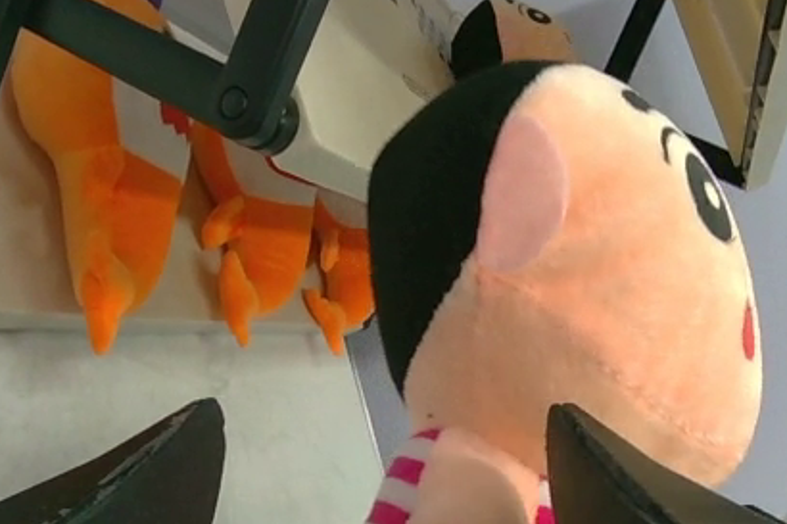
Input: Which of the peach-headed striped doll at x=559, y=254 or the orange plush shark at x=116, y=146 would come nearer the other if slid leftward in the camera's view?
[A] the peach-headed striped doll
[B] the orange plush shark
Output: A
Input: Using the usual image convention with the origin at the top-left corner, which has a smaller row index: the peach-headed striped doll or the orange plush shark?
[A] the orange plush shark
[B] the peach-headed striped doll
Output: A
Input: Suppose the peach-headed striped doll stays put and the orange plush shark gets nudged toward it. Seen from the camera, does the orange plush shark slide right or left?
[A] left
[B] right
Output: B
